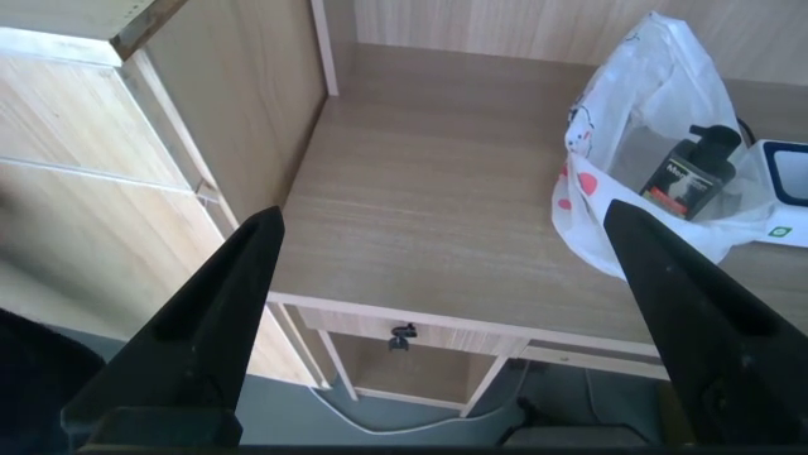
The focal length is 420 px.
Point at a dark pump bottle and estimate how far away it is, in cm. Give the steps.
Pixel: (695, 172)
Edge pixels: (672, 149), (720, 190)
Span in the image = sqrt((720 - 672)^2 + (190 - 149)^2) = 63 px
Physical span: about 6.3 cm
Distance from the camera = focal length * physical span / span in the image = 420 * 6.3 / 63 = 42.0 cm
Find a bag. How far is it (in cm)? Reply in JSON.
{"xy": [654, 92], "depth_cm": 57.8}
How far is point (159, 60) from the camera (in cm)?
30.3
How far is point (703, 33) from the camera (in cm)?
61.6
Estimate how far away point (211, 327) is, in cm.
8.5
